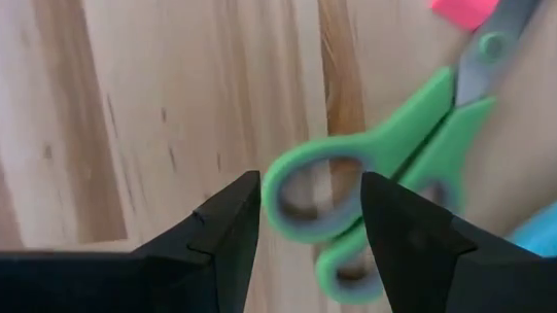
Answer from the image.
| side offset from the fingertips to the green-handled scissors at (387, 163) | Right: 0.030 m |
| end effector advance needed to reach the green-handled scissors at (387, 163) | 0.024 m |
